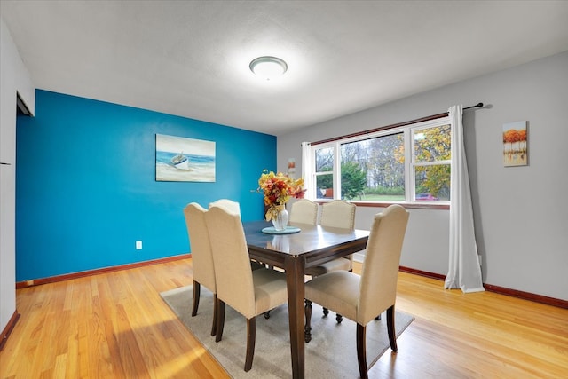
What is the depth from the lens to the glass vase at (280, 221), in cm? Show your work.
Edges: (288, 212), (274, 227)
Physical span across the view ≈ 17.8 cm
Span in the image = √((288 - 274)² + (227 - 212)²) = 21 px
Focal length ≈ 240 px
Depth = focal length · physical span / span in the image = 240 · 17.8 / 21 = 203.4 cm
